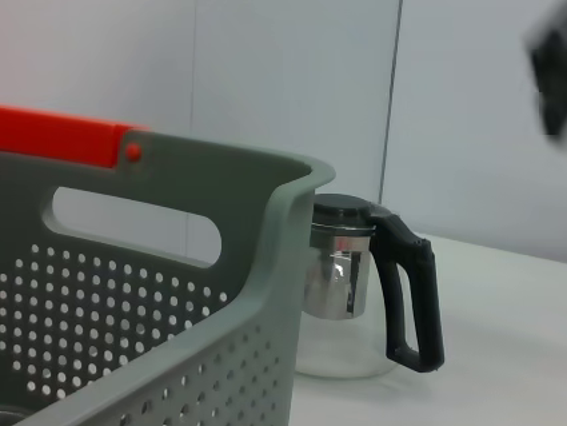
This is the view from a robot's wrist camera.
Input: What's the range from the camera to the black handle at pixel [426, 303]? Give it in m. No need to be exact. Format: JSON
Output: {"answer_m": 0.55}
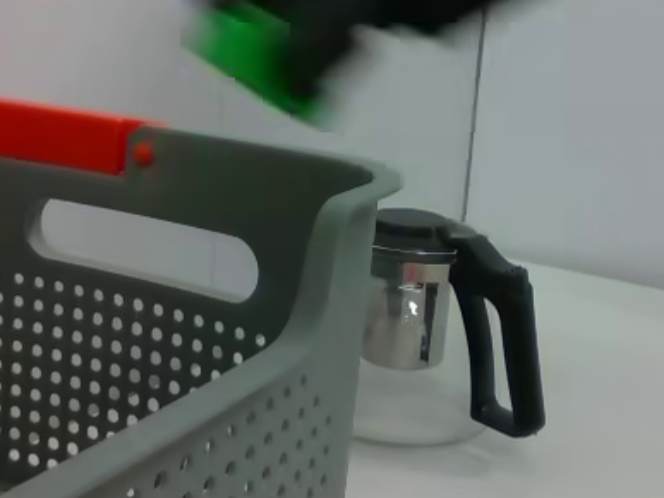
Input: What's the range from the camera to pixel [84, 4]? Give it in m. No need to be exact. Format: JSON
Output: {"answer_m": 0.54}
